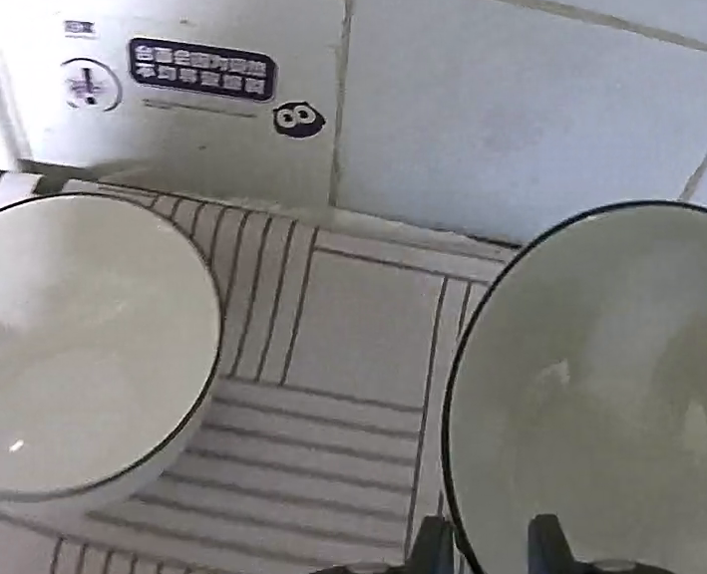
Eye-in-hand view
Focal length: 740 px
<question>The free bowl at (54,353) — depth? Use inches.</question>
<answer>Its depth is about 10.4 in.</answer>
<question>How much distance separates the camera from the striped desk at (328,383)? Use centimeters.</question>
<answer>Close to 28.5 cm.</answer>
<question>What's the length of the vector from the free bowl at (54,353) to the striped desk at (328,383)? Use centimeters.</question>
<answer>Somewhere around 10.6 cm.</answer>
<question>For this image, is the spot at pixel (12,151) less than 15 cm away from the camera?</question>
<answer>nope</answer>
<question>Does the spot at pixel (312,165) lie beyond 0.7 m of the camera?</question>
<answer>nope</answer>
